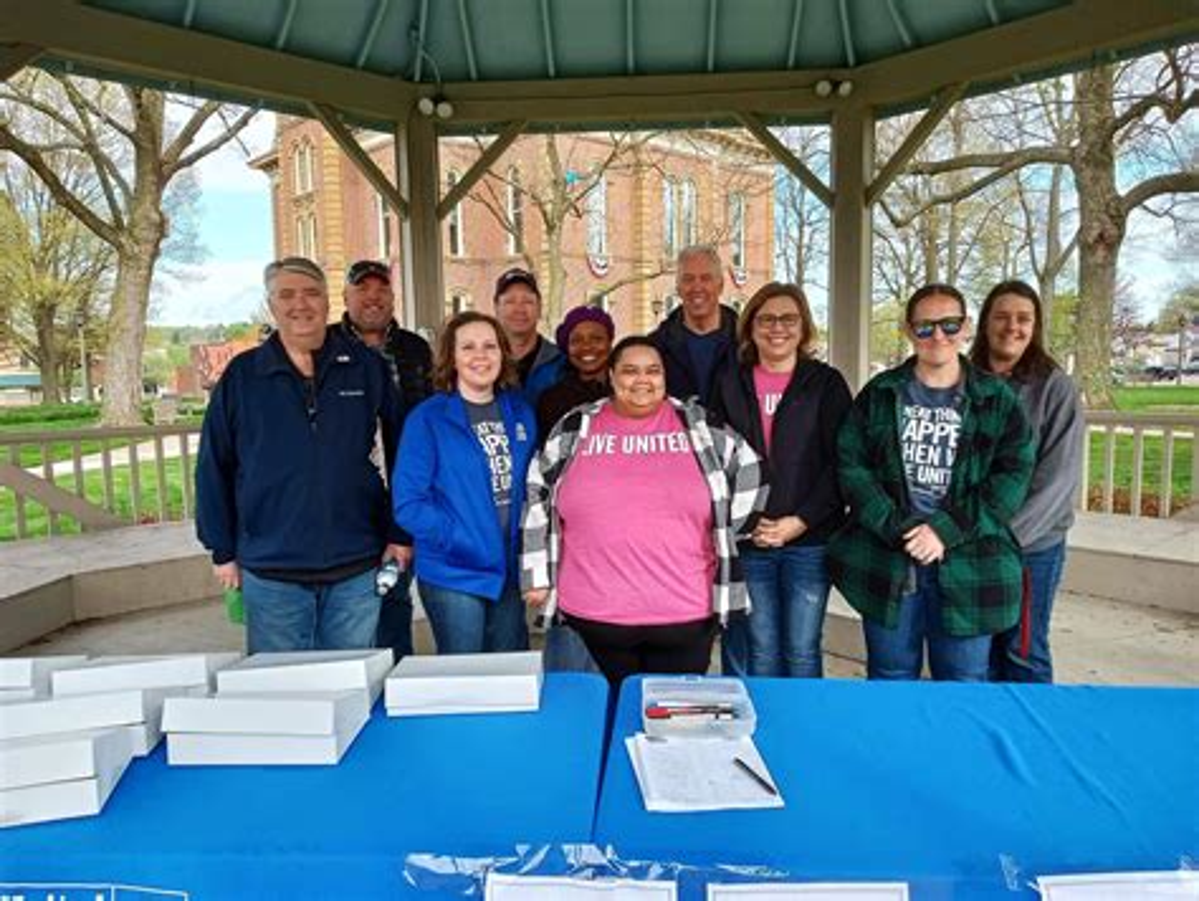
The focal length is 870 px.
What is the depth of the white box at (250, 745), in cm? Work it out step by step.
Endpoints: (166, 750), (350, 746)
Real span ≈ 30.5 cm
Apparent span = √((350 − 166)² + (750 − 746)²) = 184 px
Depth = focal length × real span / apparent span = 870 × 30.5 / 184 = 144.2 cm
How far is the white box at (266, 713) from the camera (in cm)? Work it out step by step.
Endpoints: (161, 718), (370, 712)
Real span ≈ 34.6 cm
Apparent span = √((370 − 161)² + (718 − 712)²) = 209 px
Depth = focal length × real span / apparent span = 870 × 34.6 / 209 = 144.0 cm
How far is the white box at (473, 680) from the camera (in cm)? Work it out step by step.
Endpoints: (383, 687), (543, 681)
Real span ≈ 30.3 cm
Apparent span = √((543 − 383)² + (687 − 681)²) = 160 px
Depth = focal length × real span / apparent span = 870 × 30.3 / 160 = 164.8 cm
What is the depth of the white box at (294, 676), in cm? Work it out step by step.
Endpoints: (216, 675), (386, 675)
Real span ≈ 31.7 cm
Apparent span = 386 − 216 = 170 px
Depth = focal length × real span / apparent span = 870 × 31.7 / 170 = 162.2 cm
